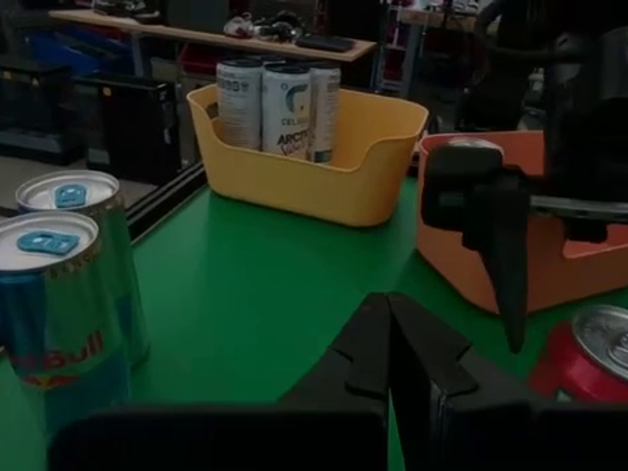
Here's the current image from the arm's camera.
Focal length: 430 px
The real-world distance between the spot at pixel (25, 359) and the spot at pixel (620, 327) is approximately 29.3 centimetres.
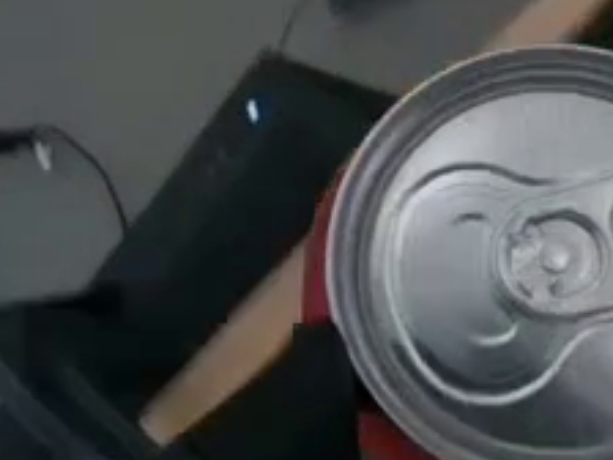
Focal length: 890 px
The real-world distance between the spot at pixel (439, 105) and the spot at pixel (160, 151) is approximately 119.2 centimetres.
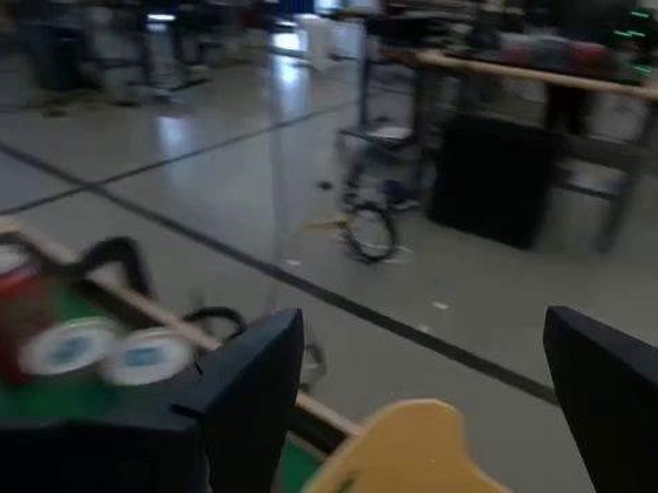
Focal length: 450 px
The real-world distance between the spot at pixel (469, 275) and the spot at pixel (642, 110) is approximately 123.6 centimetres.
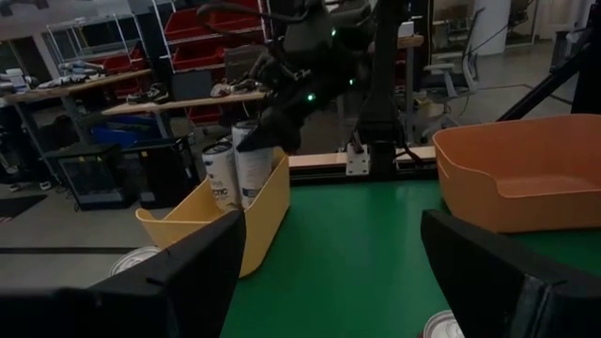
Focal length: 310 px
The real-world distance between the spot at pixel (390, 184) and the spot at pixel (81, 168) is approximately 277.5 centimetres.
